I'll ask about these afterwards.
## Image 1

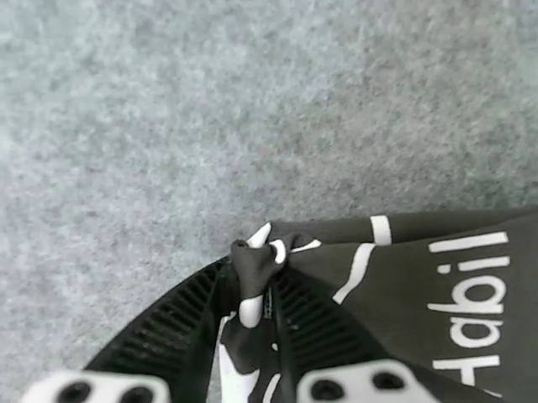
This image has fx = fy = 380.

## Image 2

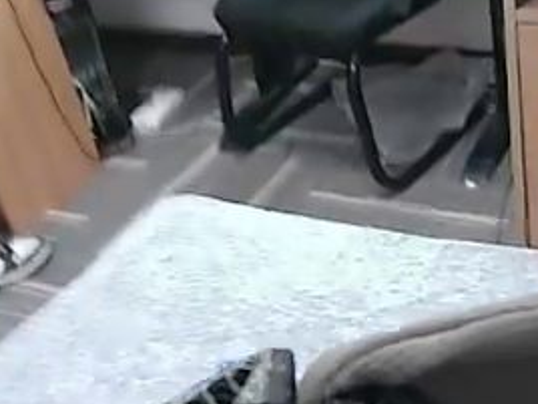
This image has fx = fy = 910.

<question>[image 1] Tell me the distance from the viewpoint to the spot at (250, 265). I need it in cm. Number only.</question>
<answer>11.1</answer>
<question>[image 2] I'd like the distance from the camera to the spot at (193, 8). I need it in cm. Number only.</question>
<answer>245.8</answer>
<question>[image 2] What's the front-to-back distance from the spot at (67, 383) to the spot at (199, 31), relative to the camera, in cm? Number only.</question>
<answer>191.1</answer>
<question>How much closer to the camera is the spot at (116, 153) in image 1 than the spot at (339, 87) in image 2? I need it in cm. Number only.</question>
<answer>220.0</answer>
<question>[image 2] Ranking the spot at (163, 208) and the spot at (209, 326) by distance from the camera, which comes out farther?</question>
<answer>spot at (163, 208)</answer>
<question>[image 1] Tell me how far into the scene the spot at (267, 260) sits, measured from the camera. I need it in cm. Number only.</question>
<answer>11.3</answer>
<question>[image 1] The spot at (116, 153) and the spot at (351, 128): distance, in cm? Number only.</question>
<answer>6.9</answer>
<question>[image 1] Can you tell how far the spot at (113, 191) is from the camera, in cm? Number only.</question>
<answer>11.5</answer>
